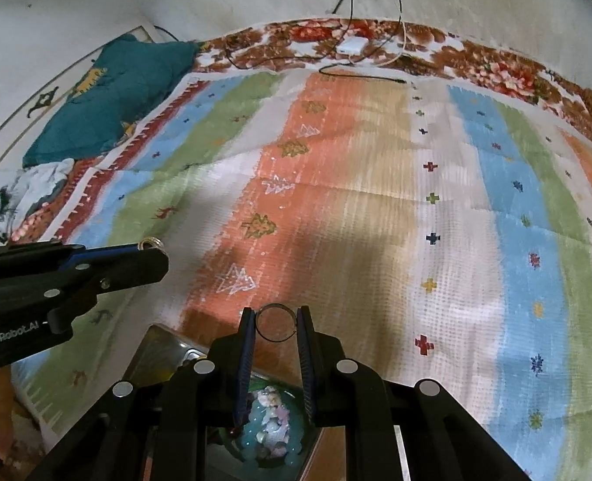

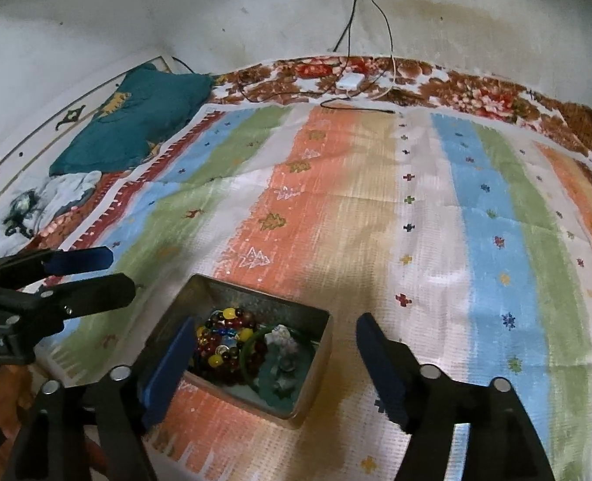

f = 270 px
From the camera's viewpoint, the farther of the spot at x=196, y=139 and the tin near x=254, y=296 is the spot at x=196, y=139.
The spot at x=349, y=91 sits 29.3 in from the camera.
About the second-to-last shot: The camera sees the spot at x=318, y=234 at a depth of 11.1 in.
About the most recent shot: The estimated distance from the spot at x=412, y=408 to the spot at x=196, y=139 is 29.1 in.
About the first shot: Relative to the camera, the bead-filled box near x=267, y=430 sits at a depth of 6.7 in.
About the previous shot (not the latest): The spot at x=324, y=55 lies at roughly 24.4 in from the camera.
